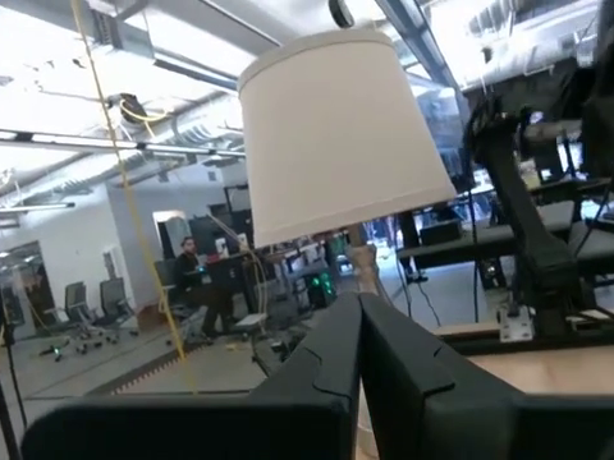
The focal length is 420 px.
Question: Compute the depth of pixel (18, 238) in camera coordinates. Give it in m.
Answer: 5.30 m

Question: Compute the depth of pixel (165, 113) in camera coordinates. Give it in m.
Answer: 5.14 m

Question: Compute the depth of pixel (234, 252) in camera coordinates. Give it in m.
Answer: 5.15 m

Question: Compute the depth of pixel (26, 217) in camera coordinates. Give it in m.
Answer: 5.35 m

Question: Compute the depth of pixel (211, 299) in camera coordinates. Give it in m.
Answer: 5.07 m

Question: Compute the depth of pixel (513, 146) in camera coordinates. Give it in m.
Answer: 0.72 m

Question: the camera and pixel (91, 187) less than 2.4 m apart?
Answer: No

